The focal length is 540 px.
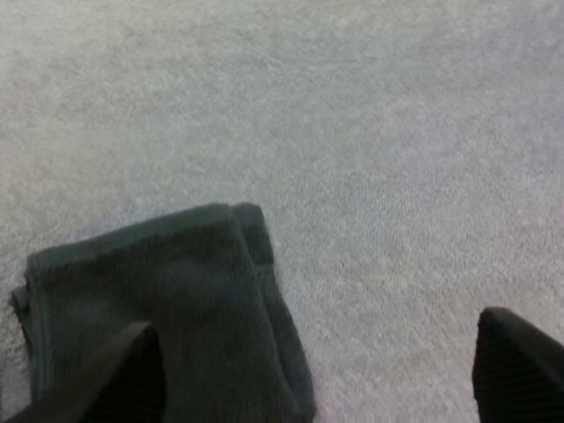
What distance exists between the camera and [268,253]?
14.44 inches

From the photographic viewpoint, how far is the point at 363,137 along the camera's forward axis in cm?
41.8

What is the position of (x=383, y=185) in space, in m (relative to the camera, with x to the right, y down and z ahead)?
(0.069, -0.027, 0.405)

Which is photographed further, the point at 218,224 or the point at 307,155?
the point at 307,155

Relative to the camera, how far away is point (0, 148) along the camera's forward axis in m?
0.40

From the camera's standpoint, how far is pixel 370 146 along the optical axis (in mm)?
416

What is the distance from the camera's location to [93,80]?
42.4cm

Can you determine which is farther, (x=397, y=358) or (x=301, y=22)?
(x=301, y=22)

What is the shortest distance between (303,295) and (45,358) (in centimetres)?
16.5

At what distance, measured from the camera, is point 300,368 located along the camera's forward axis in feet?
1.11

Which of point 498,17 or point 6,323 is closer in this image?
point 6,323

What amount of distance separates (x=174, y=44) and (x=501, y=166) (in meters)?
0.28

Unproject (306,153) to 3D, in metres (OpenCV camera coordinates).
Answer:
(0.010, -0.052, 0.411)

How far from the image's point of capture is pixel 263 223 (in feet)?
1.24

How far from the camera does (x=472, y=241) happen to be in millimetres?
393

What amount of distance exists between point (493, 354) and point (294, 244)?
0.30 m

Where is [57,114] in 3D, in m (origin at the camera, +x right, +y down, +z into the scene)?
(-0.179, -0.082, 0.412)

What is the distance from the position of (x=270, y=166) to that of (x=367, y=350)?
0.497 feet

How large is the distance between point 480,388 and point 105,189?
34.7cm

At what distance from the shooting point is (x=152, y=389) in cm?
9.3

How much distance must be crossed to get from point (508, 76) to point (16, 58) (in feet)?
1.30
